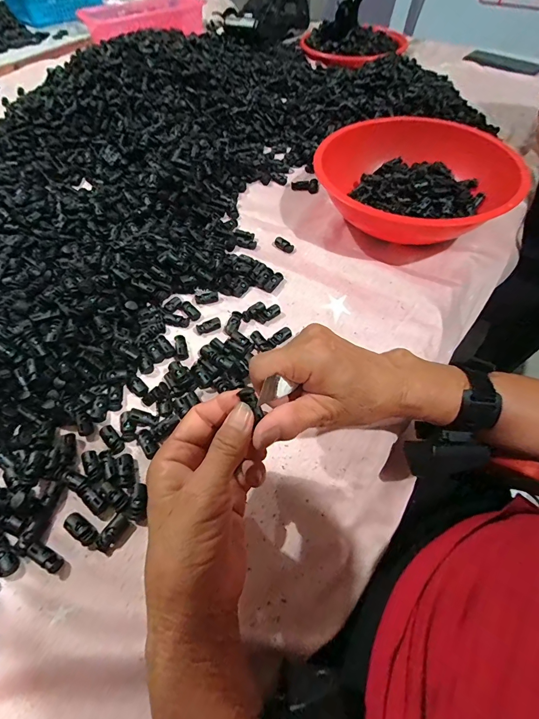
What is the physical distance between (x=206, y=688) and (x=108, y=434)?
8.10 inches

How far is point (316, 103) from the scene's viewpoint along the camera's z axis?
0.604m

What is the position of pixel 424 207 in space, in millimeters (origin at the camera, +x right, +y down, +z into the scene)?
(198, -197, 449)

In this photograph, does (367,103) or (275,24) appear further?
(275,24)

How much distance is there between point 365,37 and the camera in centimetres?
77.8

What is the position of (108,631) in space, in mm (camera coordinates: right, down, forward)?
(-110, 185, 243)

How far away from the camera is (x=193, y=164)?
1.582ft

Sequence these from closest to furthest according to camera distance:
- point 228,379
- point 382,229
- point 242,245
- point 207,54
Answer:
point 228,379, point 382,229, point 242,245, point 207,54

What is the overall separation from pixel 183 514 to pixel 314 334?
0.463 feet

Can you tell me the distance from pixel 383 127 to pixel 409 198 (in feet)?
0.438

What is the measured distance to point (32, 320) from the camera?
0.335 metres

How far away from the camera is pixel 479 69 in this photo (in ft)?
2.354

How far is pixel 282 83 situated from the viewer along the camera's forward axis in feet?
2.277

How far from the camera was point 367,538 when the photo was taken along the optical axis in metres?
0.290

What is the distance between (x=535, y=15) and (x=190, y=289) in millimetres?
1950

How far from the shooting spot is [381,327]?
0.392 m

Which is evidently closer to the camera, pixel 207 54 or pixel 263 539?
pixel 263 539

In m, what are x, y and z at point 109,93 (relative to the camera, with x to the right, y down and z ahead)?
(-0.266, -0.442, 0.561)

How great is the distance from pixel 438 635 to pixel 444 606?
0.017 metres

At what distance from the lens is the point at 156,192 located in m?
0.461

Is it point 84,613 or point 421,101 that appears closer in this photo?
point 84,613

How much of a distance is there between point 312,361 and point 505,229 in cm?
43.2

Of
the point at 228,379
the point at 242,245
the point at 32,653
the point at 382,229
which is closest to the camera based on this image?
the point at 32,653
